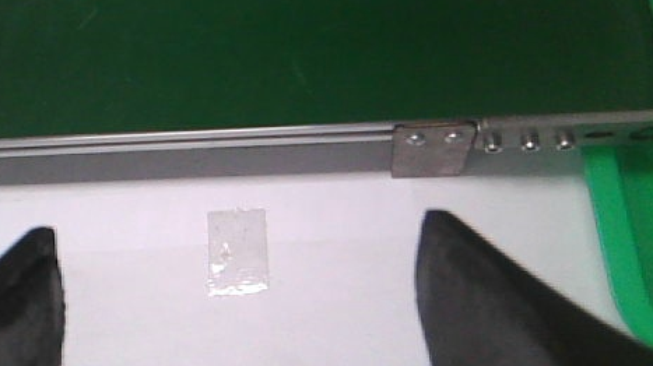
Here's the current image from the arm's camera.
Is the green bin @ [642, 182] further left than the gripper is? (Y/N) N
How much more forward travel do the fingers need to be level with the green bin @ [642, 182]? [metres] 0.19 metres
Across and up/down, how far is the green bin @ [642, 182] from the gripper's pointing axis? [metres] right 0.19 metres, down 0.09 metres
